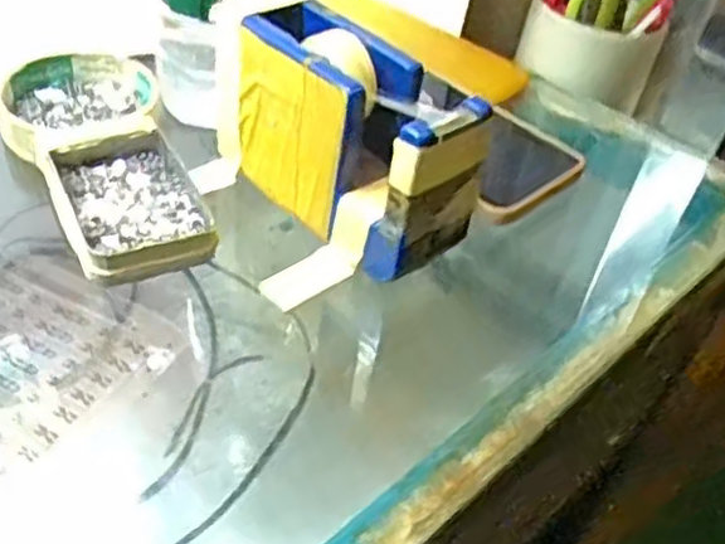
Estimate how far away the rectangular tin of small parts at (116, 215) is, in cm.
38.5
